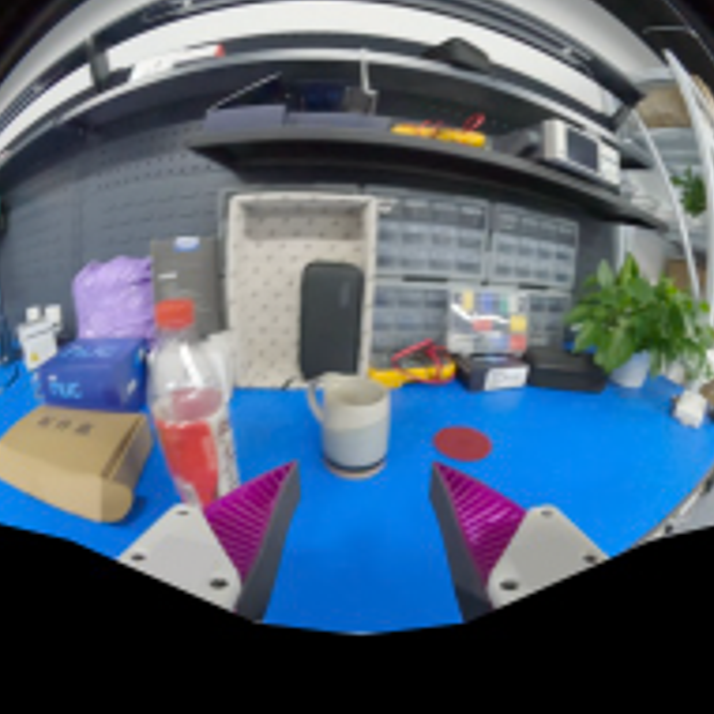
[request] The surface at (216, 174) is how far from the camera in cm?
[reply] approx. 66.5 centimeters
[request] What depth would a depth sensor at the camera report for the surface at (170, 407) in cm?
[reply] approx. 21.0 centimeters
[request] In this photo, does the white cup at (355, 422) lie less than 29 centimeters from the point the shot was taken from? Answer yes or no.
[reply] no
[request] Between the red disc at (460, 449) and the surface at (257, 298), how far is it in cm?
[reply] approx. 45.6 centimeters
[request] How far is it from the blue box at (95, 373) over to the surface at (92, 422) in cm?
[reply] approx. 10.2 centimeters
